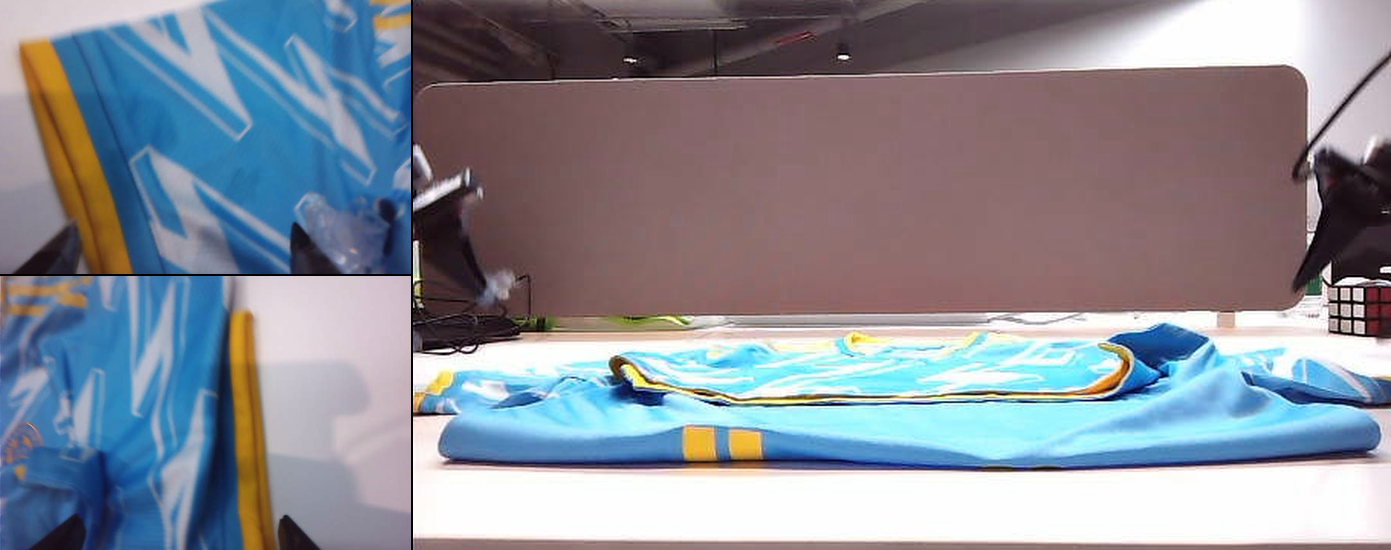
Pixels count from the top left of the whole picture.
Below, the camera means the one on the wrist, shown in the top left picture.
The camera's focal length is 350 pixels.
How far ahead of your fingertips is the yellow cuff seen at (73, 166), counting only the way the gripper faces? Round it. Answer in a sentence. Along the tool axis, the yellow cuff seen at (73, 166) sits beyond the tool tip by 4 cm.
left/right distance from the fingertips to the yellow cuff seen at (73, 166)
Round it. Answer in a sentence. The arm's lateral step to align the jaws with the yellow cuff seen at (73, 166) is 5 cm left.
